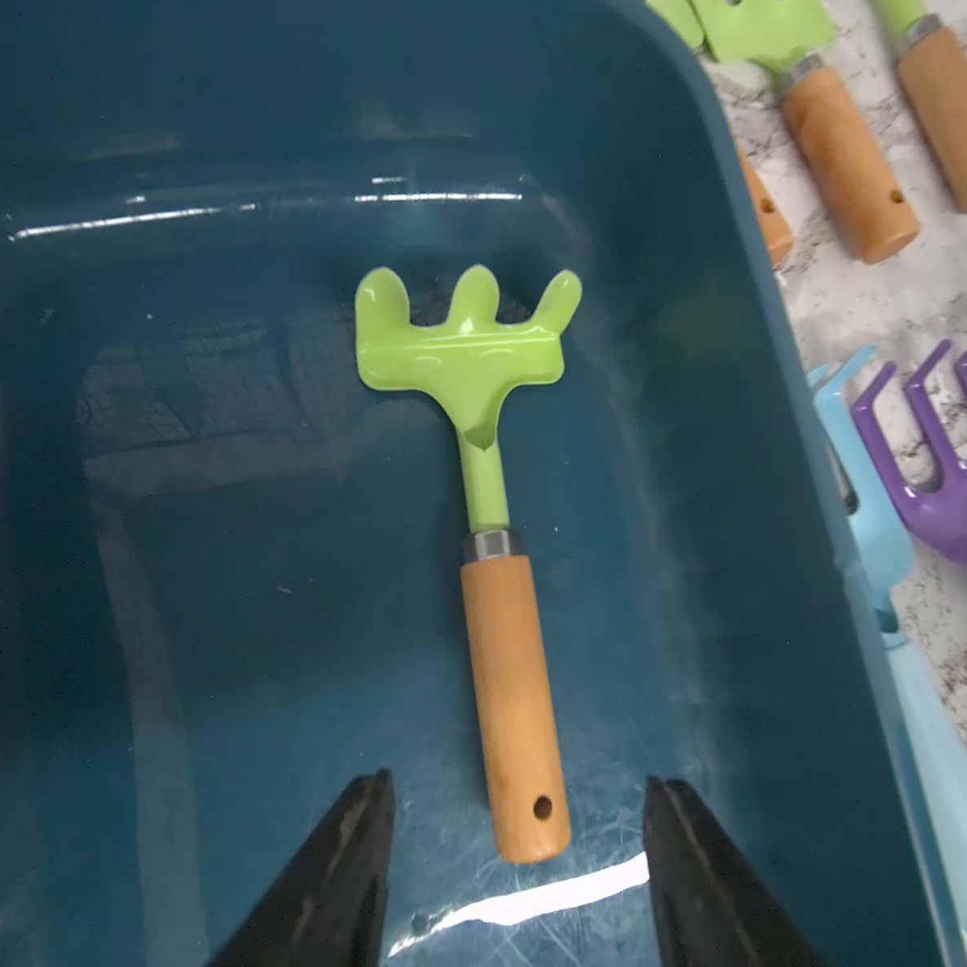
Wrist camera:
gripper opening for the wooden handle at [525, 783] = 22mm
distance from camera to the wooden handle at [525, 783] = 156mm
